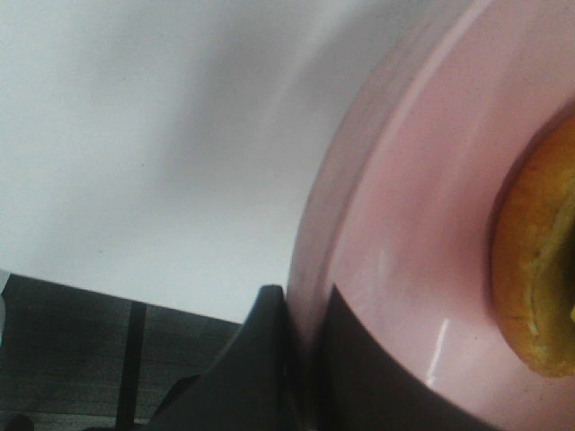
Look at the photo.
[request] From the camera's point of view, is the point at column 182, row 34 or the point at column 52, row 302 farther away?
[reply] point at column 52, row 302
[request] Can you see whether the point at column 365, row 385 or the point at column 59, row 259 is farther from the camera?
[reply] point at column 59, row 259
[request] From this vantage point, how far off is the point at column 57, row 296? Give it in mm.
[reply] 957
